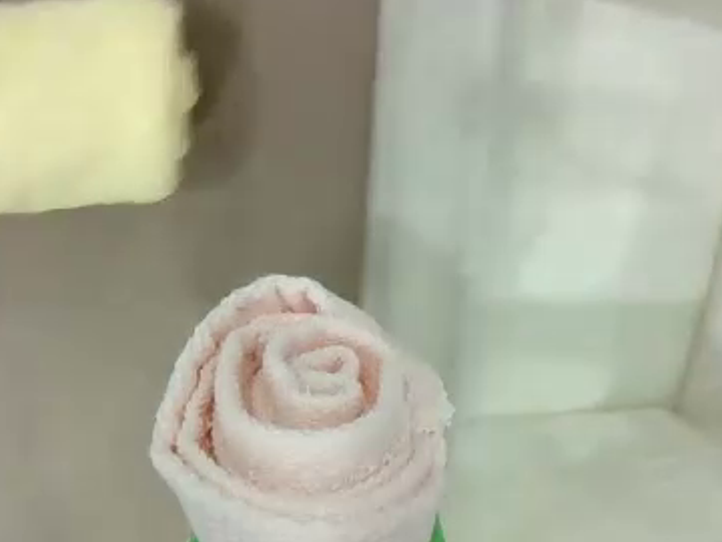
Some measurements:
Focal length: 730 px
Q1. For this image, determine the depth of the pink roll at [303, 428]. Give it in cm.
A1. 10.1cm.

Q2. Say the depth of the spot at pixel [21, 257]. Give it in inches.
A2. 12.5in.

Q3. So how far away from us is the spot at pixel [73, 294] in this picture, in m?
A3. 0.328m.

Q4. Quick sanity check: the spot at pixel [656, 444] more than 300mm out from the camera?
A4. Yes.

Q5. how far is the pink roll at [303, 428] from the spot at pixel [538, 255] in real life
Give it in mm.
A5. 280mm.

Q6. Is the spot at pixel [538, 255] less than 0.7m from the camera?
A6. Yes.

